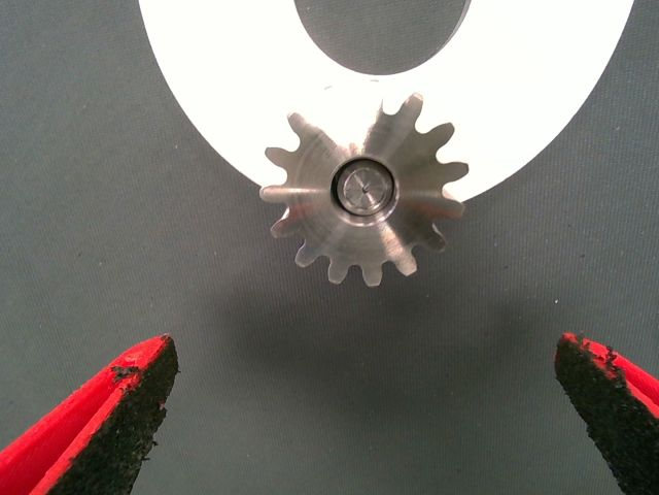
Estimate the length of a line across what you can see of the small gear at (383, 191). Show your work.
True size ≈ 4.0 cm
Edges: (287, 207), (456, 180)
Size in pixels = sqrt((456 - 287)^2 + (207 - 180)^2) = 171 px
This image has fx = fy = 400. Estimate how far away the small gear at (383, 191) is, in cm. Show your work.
Distance from the camera = focal length * true size / size in pixels = 400 * 4.0 / 171 = 9.4 cm
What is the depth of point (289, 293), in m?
0.148
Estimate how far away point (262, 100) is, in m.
0.120
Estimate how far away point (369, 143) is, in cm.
9.0
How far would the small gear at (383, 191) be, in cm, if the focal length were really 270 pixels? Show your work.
Distance from the camera = focal length * true size / size in pixels = 270 * 4.0 / 171 = 6.3 cm
